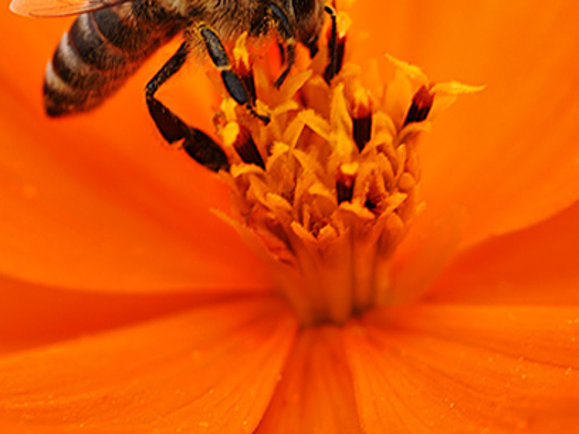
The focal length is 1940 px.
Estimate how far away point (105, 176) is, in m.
0.085
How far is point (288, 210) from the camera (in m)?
0.080
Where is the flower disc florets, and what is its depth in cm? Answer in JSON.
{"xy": [329, 177], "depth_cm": 8.1}
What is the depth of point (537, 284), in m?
0.081
